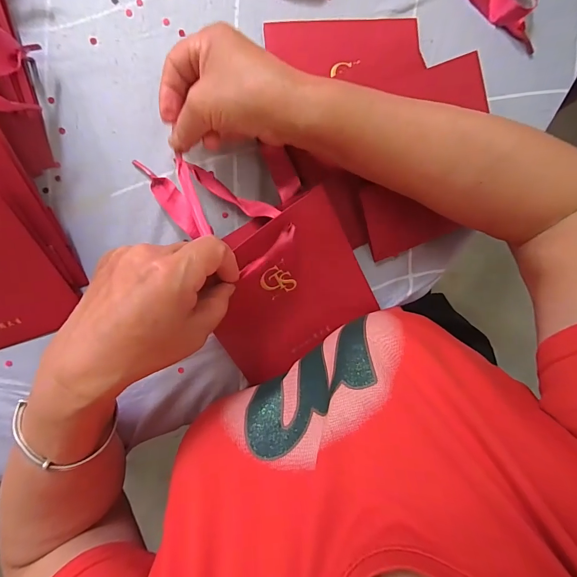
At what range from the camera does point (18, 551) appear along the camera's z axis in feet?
0.816

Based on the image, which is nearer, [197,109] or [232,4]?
[197,109]

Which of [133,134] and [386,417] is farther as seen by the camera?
[133,134]

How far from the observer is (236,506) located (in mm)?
217

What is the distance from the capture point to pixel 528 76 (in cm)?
33.5

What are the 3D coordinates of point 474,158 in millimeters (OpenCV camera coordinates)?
(120, -84, 225)

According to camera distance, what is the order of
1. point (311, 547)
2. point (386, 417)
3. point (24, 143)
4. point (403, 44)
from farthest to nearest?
point (403, 44) > point (24, 143) > point (386, 417) > point (311, 547)

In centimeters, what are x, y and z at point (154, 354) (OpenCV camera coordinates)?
(-7.8, 3.9, 20.2)

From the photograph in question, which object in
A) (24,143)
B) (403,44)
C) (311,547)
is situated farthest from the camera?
(403,44)

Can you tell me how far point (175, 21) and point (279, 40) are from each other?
0.092 metres

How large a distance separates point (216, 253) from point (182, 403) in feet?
0.567

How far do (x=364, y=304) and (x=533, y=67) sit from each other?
11.09 inches

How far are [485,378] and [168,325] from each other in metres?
0.202

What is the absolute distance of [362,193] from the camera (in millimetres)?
291

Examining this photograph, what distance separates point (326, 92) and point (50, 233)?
234 millimetres

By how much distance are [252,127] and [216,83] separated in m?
0.033

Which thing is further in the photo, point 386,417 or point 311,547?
point 386,417

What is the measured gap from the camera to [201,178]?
0.301m

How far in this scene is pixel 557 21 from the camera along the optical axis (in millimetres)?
338

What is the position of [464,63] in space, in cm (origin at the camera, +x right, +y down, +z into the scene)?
(15.0, -19.2, 29.8)

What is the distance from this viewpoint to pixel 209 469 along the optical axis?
0.244 m

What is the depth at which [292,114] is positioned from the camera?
0.734 feet

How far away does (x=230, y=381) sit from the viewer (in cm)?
32.3
